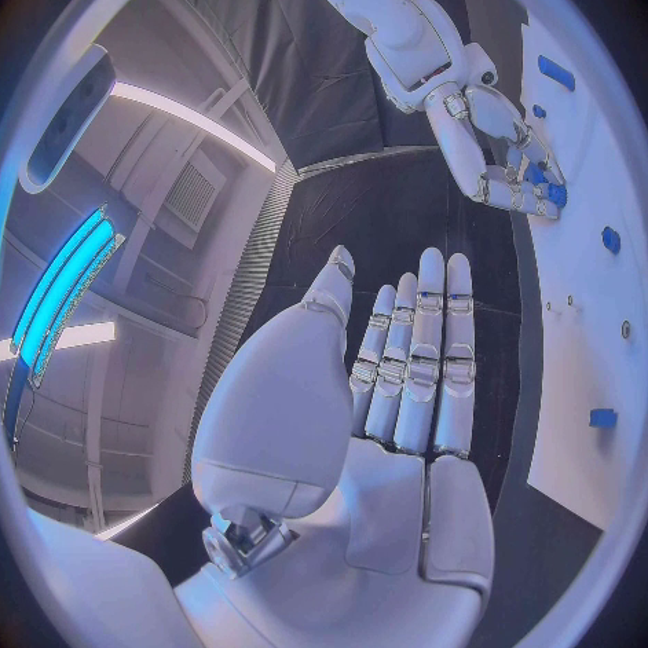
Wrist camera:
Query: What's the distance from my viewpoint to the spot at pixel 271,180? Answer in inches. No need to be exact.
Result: 66
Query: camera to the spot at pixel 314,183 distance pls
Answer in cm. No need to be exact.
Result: 125
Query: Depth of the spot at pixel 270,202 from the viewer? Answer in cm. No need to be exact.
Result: 153
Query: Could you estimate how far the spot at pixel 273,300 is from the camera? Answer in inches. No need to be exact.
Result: 44
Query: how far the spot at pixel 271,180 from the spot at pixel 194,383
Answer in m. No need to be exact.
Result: 1.75
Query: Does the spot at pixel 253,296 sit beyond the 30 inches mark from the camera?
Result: Yep
